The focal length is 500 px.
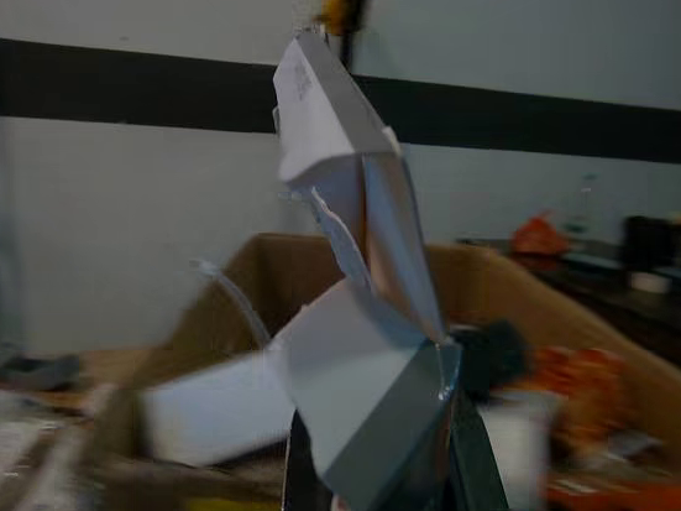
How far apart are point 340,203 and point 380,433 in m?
0.028

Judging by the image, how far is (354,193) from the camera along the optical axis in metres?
0.061

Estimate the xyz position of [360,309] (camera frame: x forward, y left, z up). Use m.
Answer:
(0.067, -0.003, -0.007)

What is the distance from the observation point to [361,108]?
0.218 ft

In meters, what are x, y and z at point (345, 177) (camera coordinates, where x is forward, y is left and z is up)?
(0.060, -0.001, 0.009)

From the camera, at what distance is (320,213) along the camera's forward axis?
0.067 metres

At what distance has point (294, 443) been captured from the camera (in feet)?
0.222

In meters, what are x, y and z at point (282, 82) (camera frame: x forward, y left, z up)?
(0.089, 0.010, 0.031)

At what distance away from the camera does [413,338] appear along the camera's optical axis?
0.061 m

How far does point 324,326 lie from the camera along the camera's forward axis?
6.7 cm

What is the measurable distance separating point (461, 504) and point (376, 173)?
0.145ft

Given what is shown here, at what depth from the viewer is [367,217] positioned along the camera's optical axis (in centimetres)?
6.2

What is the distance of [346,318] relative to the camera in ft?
0.218

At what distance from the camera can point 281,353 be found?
65mm
